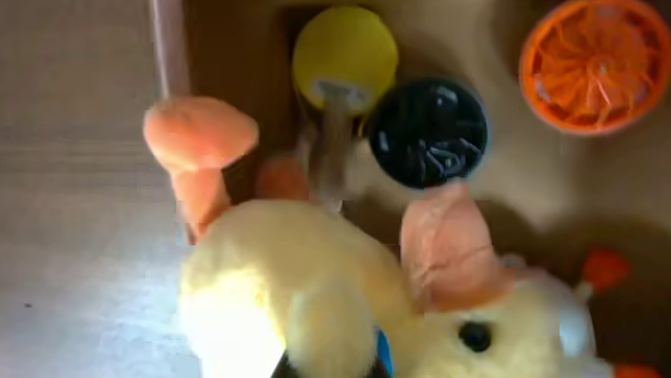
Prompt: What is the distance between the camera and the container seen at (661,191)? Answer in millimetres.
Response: 197 mm

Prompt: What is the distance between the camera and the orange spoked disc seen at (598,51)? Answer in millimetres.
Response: 169 mm

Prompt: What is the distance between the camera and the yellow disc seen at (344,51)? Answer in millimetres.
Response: 213 mm

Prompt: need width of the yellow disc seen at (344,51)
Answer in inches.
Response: 1.9 in

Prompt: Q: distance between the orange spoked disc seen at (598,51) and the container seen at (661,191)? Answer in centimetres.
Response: 7.4 cm

